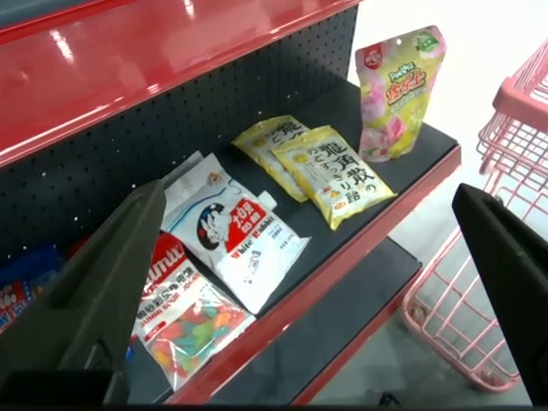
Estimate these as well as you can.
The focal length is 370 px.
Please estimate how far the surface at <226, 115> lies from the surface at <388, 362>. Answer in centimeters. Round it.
71 cm.

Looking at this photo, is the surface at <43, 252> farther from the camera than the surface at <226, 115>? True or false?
False.

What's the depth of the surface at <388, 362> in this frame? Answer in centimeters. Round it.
93 cm.

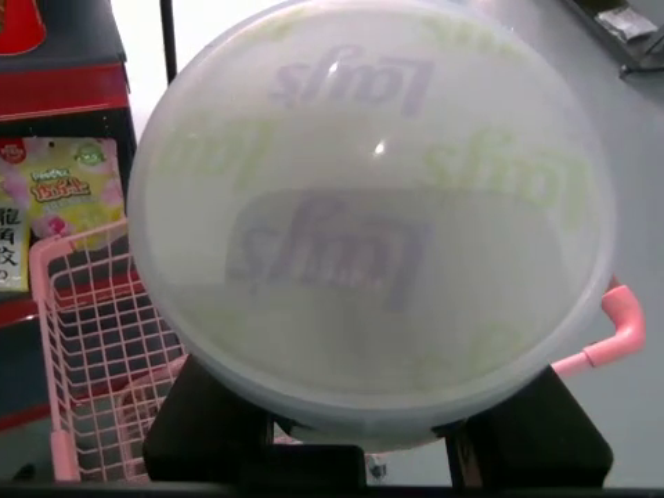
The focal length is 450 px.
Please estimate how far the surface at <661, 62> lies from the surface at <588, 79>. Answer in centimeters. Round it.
55 cm.

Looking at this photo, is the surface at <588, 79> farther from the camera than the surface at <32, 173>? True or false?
True.

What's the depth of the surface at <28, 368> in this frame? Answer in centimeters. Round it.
101 cm.

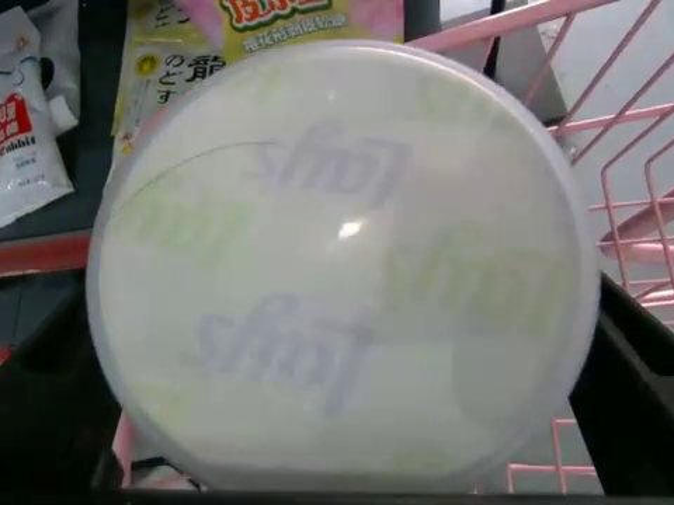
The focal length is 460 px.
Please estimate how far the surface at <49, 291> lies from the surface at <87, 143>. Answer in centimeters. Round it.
59 cm.

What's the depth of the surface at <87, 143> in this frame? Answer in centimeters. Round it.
48 cm.

